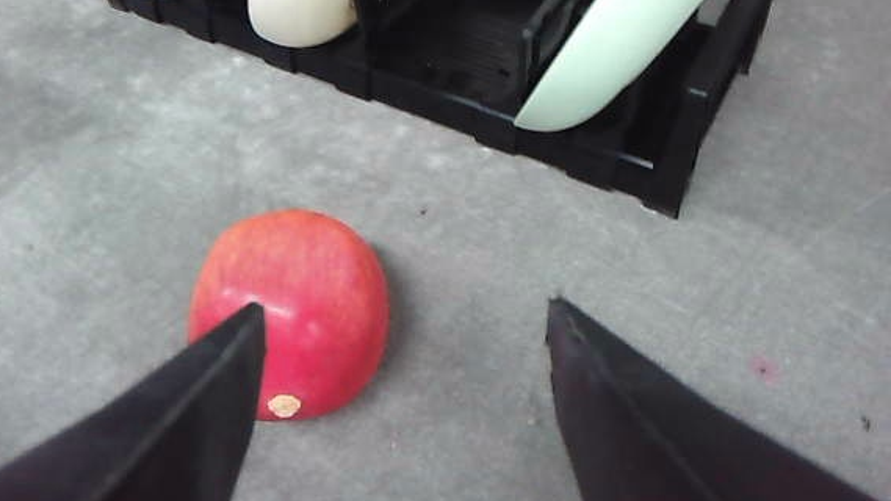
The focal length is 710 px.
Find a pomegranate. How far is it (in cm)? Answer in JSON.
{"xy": [299, 299], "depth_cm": 24.6}
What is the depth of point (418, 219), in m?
0.35
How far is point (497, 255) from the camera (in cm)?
32.6
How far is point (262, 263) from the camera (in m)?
0.25
